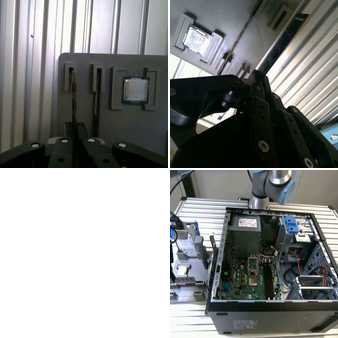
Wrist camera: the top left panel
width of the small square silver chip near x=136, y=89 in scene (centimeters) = 3.5
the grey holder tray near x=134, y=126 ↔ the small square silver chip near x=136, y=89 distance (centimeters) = 5.7
